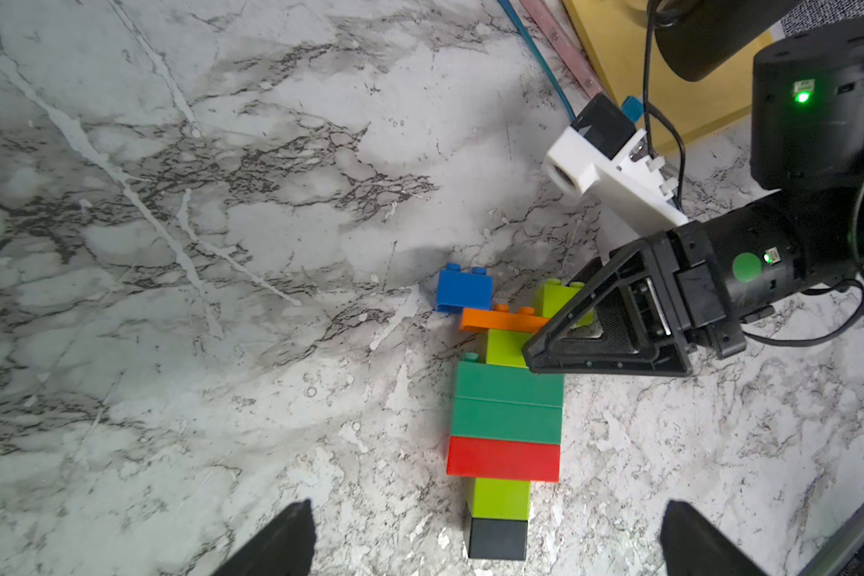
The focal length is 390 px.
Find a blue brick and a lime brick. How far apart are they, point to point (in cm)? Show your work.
Blue brick: at (464, 290), depth ≈ 23.2 cm
Lime brick: at (498, 497), depth ≈ 21.4 cm
Gap across the image ≈ 10.9 cm
Depth gap = 23.2 - 21.4 = 1.8 cm
Distance = √(gap across the image² + depth gap²) = √(10.9² + 1.8²) = 11.0 cm
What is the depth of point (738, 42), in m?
0.351
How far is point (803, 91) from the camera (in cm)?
16.9
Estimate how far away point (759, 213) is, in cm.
20.0
